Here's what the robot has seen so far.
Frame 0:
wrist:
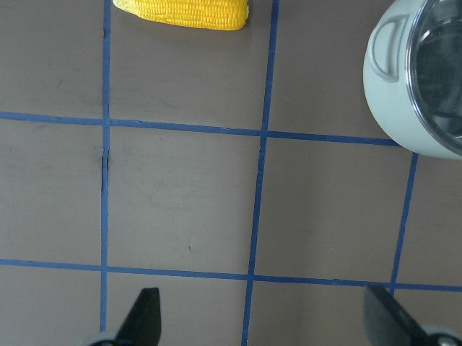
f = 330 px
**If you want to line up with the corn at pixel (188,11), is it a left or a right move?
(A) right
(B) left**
B

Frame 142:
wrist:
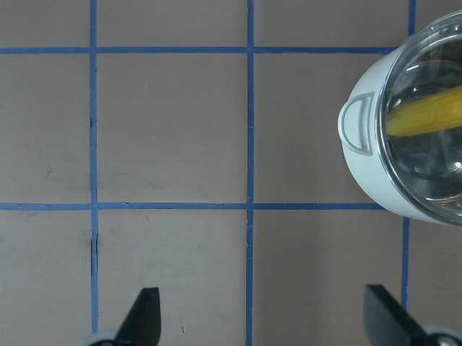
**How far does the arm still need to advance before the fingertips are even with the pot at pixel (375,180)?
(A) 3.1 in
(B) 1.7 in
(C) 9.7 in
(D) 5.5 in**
C

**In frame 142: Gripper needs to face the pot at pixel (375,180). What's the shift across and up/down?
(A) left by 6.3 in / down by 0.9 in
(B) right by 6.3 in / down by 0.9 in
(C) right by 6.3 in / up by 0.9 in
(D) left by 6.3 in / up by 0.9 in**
C

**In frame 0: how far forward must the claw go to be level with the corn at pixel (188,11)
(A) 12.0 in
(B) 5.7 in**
A

